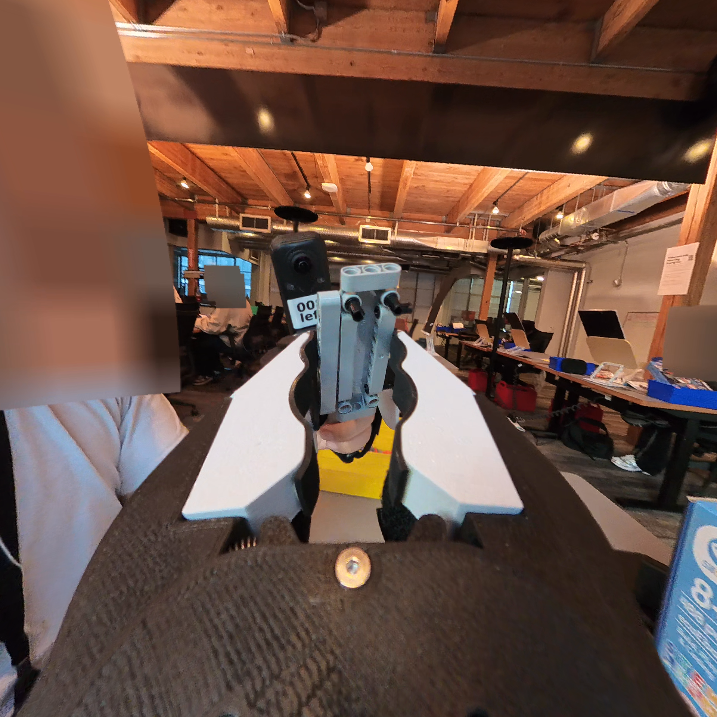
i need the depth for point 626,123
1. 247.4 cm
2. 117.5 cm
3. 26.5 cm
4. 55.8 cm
1
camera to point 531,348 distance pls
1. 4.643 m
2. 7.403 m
1
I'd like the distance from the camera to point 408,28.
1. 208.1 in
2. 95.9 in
2
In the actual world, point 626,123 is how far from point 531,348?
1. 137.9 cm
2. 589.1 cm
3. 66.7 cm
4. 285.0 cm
4
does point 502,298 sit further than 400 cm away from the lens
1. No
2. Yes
1
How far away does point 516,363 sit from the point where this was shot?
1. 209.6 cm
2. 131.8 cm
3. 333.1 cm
3
